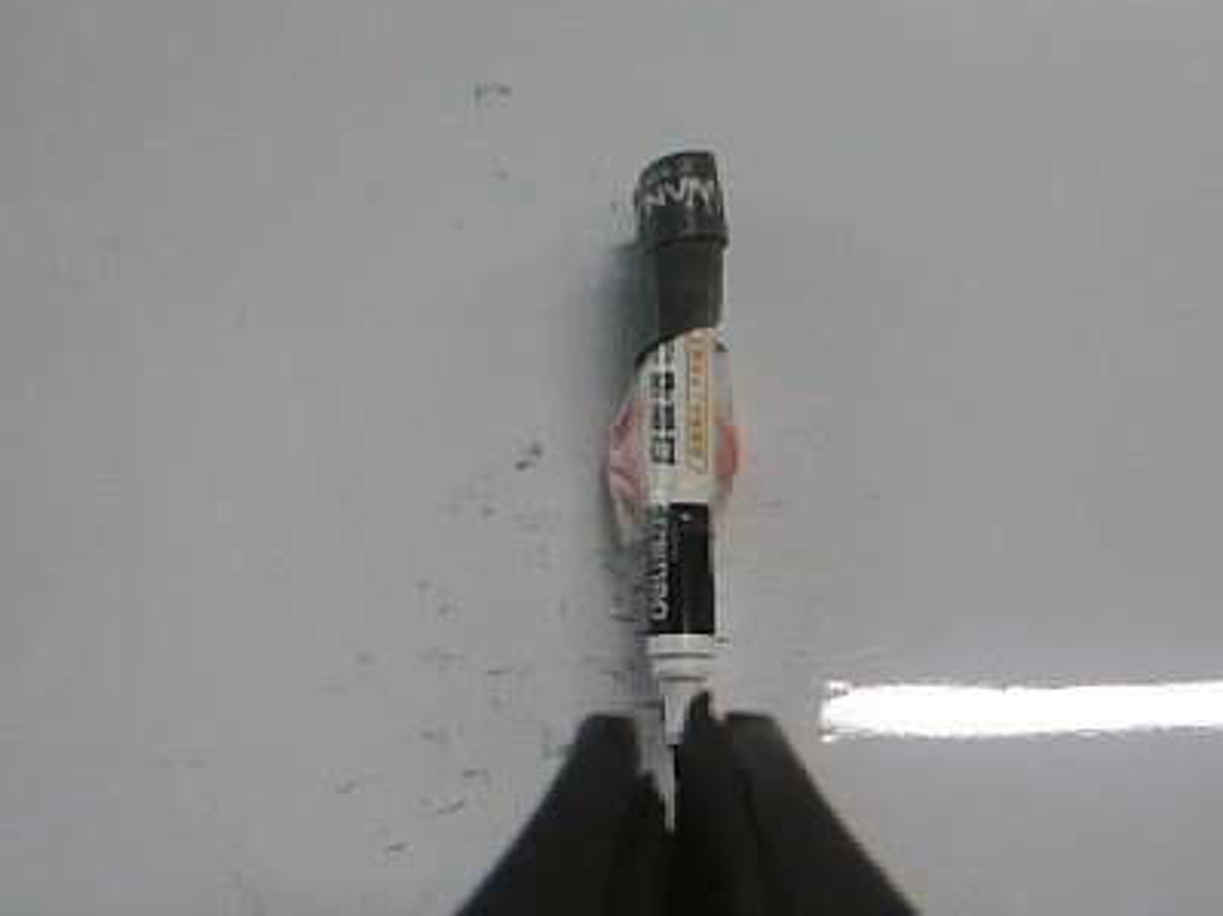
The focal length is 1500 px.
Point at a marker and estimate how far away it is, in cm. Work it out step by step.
Location: (678, 197)
Edges: (648, 447), (725, 446)
Size in the image = √((725 − 648)² + (447 − 446)²) = 77 px
Physical size ≈ 1.7 cm
Depth = focal length × physical size ÷ size in the image = 1500 × 1.7 ÷ 77 = 33.1 cm
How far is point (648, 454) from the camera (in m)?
0.324
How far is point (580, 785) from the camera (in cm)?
11.4
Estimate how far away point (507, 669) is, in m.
0.339
